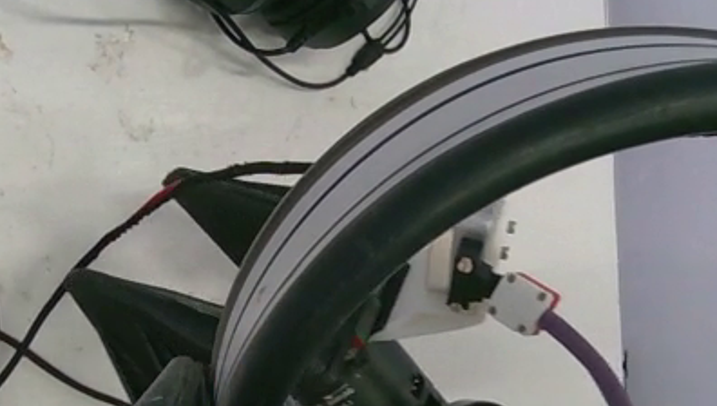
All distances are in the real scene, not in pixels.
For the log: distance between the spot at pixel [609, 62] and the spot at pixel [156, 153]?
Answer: 410 mm
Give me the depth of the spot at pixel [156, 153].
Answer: 487 mm
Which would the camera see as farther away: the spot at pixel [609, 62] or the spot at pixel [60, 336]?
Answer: the spot at pixel [60, 336]
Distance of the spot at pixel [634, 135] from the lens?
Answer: 94 mm
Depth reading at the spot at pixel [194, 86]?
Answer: 506 mm
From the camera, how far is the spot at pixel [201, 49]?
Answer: 512 mm
